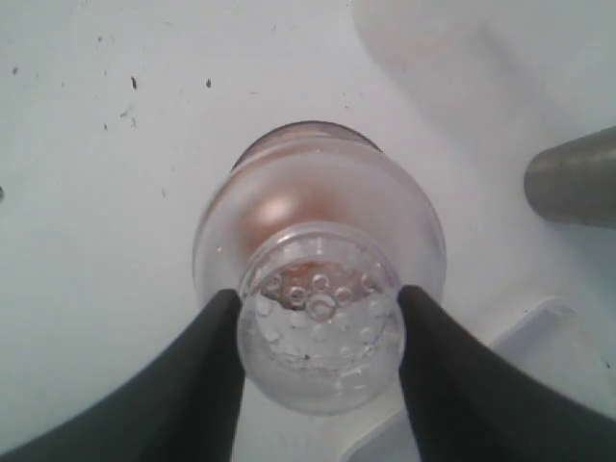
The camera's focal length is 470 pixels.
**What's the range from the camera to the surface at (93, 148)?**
33.5 cm.

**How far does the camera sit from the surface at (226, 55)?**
35.1 cm.

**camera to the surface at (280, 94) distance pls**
35.7 cm.

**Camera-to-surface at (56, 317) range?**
32.9 cm.

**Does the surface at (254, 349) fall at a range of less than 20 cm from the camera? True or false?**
True.

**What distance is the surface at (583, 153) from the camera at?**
32.6 cm.

